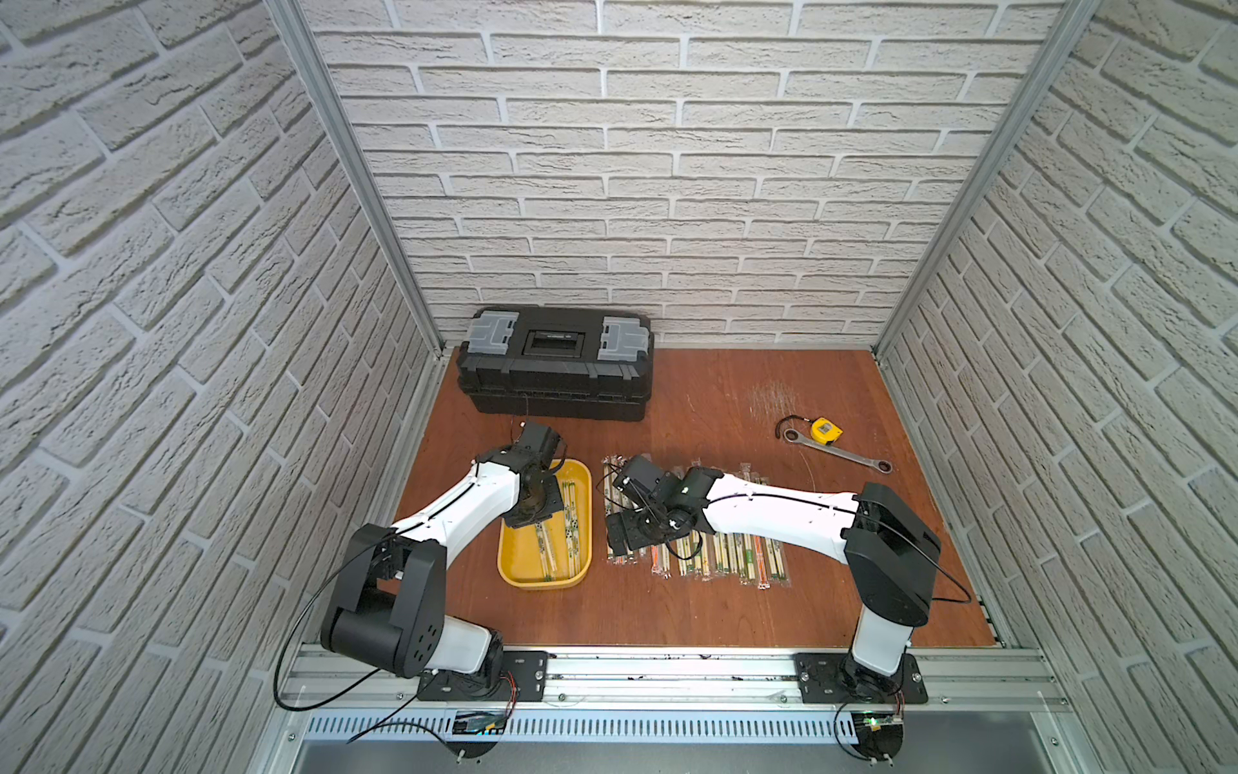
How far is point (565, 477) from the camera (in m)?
0.964
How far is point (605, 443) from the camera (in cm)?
104.9
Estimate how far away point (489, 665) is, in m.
0.664
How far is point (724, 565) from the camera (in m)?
0.870
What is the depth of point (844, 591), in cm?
85.1
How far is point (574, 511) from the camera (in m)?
0.934
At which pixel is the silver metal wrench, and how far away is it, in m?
(794, 436), 1.053 m
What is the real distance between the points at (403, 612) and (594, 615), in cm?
46.0
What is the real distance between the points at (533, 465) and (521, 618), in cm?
33.0
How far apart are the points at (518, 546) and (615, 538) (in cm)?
24.0
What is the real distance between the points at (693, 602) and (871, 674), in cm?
29.2
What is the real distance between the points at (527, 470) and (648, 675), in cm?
41.5
